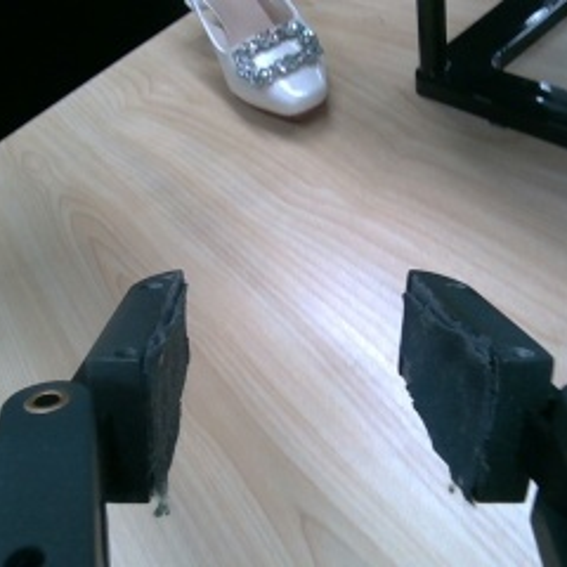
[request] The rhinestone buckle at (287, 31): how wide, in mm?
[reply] 59
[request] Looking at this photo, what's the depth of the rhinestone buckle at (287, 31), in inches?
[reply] 13.8
